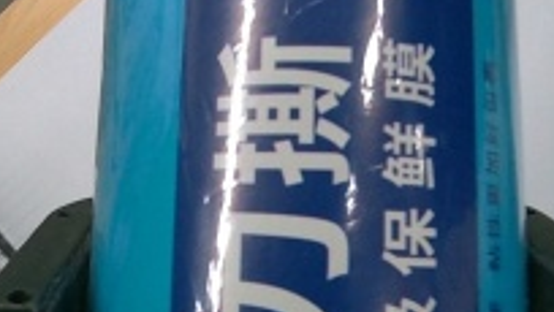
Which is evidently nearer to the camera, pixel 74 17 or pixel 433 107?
pixel 433 107

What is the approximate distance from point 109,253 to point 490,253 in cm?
4.3

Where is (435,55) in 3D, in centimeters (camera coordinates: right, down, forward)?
(1.7, -1.1, 6.8)

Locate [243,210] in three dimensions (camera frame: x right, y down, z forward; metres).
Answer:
(-0.004, 0.006, 0.061)

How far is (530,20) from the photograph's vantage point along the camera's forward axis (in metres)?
0.373

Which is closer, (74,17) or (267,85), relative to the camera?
(267,85)

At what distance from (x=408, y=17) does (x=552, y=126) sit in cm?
29.5

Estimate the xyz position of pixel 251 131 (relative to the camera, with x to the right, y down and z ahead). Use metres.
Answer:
(-0.003, -0.003, 0.063)

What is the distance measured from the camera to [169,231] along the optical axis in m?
0.063

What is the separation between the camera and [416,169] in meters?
0.064

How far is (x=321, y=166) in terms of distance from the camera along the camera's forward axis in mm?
62

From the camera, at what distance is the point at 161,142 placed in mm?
66

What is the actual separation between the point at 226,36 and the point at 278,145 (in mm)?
14

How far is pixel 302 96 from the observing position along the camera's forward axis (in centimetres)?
6.4

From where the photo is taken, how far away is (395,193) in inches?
2.48

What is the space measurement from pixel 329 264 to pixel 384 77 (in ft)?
0.069

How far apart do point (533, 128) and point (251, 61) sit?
0.990ft

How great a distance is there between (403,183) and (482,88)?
0.016 m

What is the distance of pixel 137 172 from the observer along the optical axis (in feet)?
0.219

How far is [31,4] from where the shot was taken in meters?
0.510
